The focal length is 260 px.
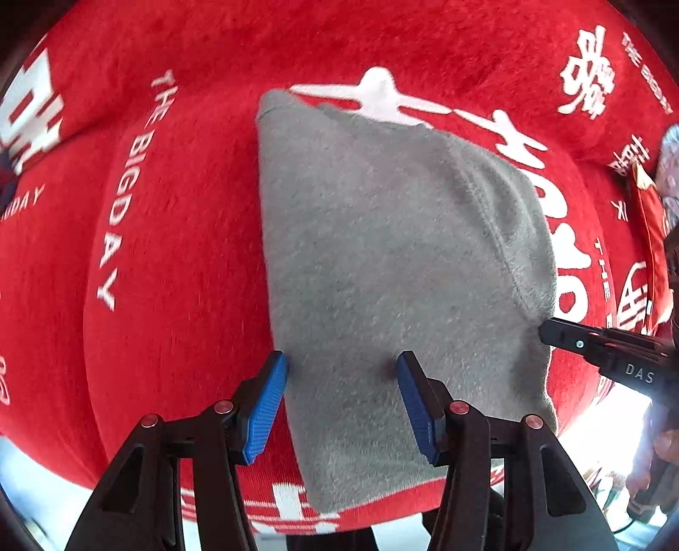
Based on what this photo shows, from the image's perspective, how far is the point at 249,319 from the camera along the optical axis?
0.552ft

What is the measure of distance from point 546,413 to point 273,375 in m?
0.202

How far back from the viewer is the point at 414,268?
14.0cm

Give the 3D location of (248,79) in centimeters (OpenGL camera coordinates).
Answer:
(-10.4, 23.5, -20.9)

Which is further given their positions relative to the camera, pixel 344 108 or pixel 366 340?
pixel 344 108

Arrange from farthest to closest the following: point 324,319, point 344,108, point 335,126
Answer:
point 344,108
point 335,126
point 324,319

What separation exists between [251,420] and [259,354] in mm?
100

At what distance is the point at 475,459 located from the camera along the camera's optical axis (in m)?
0.049

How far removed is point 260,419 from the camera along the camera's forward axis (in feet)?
0.247

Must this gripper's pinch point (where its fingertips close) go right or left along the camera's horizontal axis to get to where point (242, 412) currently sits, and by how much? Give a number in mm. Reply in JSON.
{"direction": "left", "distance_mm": 30}

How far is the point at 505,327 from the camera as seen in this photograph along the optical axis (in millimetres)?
149

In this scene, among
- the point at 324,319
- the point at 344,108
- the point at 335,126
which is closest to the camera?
the point at 324,319

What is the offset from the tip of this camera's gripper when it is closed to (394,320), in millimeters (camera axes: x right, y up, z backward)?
(27, 19, -1)

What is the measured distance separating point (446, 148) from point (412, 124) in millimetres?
78

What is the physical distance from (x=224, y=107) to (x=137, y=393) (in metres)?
0.281

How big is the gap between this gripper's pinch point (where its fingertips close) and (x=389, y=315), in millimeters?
32

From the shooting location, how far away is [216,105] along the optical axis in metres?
0.203

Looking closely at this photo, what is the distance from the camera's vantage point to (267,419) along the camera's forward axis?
0.278 ft

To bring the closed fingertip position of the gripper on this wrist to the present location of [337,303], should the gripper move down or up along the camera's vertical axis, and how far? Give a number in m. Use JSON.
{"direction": "up", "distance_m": 0.028}

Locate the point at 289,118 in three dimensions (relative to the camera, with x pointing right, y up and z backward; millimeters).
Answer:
(-35, 116, -149)

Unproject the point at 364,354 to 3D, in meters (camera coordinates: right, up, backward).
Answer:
(0.011, -0.032, -0.126)

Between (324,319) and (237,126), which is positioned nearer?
(324,319)

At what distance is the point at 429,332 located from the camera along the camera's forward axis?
13.5 centimetres

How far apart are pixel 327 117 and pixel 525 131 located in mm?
339

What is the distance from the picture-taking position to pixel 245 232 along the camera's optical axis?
0.178 metres

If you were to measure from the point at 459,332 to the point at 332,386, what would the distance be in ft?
0.256
